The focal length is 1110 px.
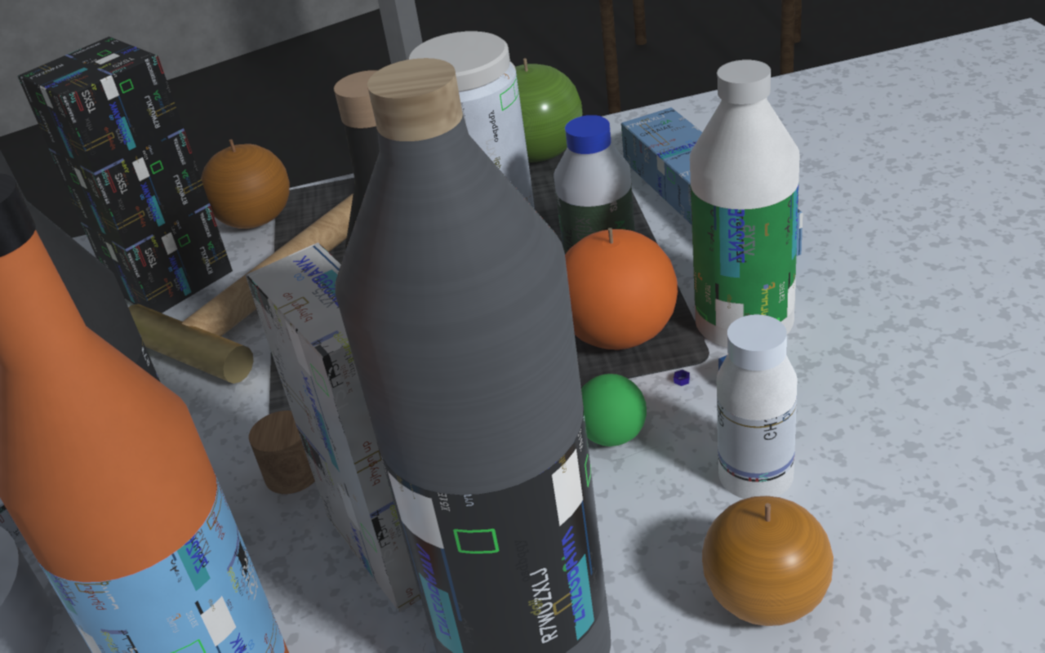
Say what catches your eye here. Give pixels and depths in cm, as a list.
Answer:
- cylinder (281, 453): 64.7 cm
- bottle (472, 382): 39.8 cm

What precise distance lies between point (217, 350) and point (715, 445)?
33.6 centimetres

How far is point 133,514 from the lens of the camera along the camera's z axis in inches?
16.34

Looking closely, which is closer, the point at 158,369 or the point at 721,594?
the point at 721,594

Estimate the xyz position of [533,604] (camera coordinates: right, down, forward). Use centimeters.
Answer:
(0.5, 12.0, 47.8)

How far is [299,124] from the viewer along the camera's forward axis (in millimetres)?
2690

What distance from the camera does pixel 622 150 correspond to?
944 mm

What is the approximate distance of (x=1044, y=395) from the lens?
2.144 ft

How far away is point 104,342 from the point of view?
1.367 feet

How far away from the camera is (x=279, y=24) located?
3.093 m

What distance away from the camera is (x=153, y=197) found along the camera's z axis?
79.5 centimetres

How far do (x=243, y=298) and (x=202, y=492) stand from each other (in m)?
0.374

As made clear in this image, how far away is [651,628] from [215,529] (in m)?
0.228

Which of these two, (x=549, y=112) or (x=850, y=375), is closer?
(x=850, y=375)

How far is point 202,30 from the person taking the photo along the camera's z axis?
2988mm

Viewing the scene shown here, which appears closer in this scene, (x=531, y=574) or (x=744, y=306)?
(x=531, y=574)

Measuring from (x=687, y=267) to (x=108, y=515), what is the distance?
19.22 inches

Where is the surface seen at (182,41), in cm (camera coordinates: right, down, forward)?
(-91.3, -76.6, 297.5)
